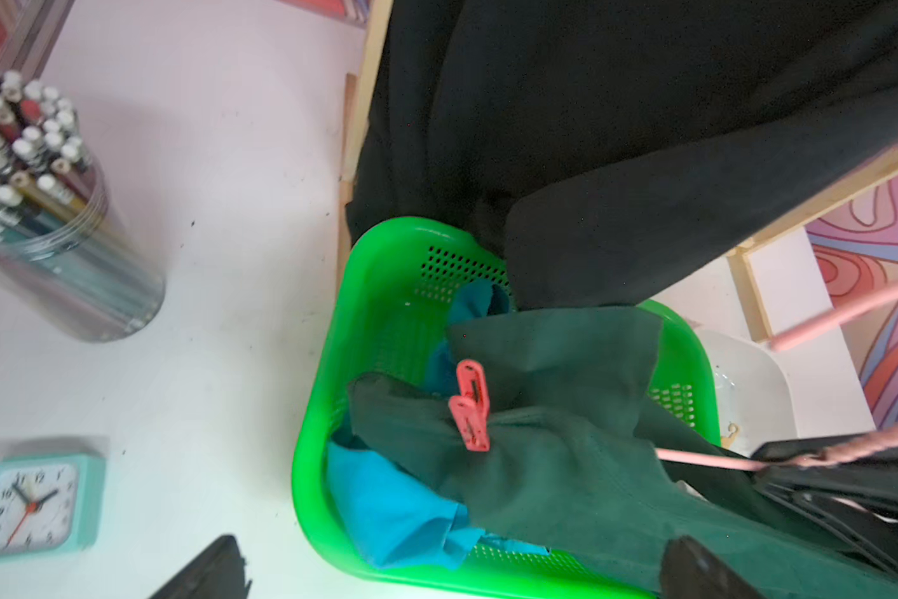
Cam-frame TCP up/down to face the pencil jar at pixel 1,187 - up
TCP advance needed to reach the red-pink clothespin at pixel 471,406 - 10.2 cm
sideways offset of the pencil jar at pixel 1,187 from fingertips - left: 20.5 cm
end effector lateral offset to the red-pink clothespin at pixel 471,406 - right: 1.2 cm
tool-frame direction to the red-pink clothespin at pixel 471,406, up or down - down
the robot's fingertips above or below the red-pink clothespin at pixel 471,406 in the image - below
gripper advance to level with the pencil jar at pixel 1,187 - 13.8 cm
